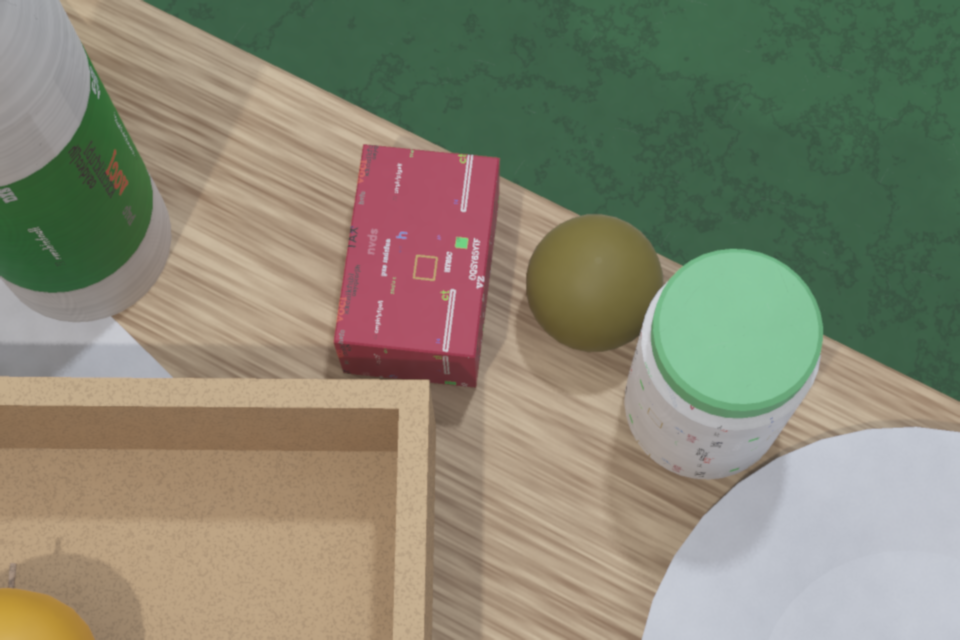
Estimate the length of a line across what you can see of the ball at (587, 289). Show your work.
Actual size ≈ 5.5 cm
Endpoints: (562, 343), (621, 220)
Size in the image = √((621 - 562)² + (343 - 220)²) = 136 px
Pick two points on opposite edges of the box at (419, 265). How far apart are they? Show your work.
Actual size ≈ 5.8 cm
Endpoints: (346, 256), (489, 274)
Size in the image = √((489 - 346)² + (274 - 256)²) = 144 px
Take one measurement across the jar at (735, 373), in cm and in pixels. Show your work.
Actual size ≈ 6.4 cm
Endpoints: (646, 313), (793, 412)
Size in the image = √((793 - 646)² + (412 - 313)²) = 177 px
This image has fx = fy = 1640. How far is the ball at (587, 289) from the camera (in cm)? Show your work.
Distance from the camera = focal length · actual size / size in the image = 1640 · 5.5 / 136 = 66.3 cm
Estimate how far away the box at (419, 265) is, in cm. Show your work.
Distance from the camera = focal length · actual size / size in the image = 1640 · 5.8 / 144 = 66.1 cm
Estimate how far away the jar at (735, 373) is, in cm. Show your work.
Distance from the camera = focal length · actual size / size in the image = 1640 · 6.4 / 177 = 59.3 cm
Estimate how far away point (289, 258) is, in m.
0.712
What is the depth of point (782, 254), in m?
1.530
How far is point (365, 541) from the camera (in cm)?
67.1
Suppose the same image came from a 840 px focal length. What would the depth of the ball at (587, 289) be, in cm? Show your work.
Distance from the camera = focal length · actual size / size in the image = 840 · 5.5 / 136 = 34.0 cm
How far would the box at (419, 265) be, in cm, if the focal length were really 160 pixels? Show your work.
Distance from the camera = focal length · actual size / size in the image = 160 · 5.8 / 144 = 6.4 cm
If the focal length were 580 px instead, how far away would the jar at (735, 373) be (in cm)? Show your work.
Distance from the camera = focal length · actual size / size in the image = 580 · 6.4 / 177 = 21.0 cm
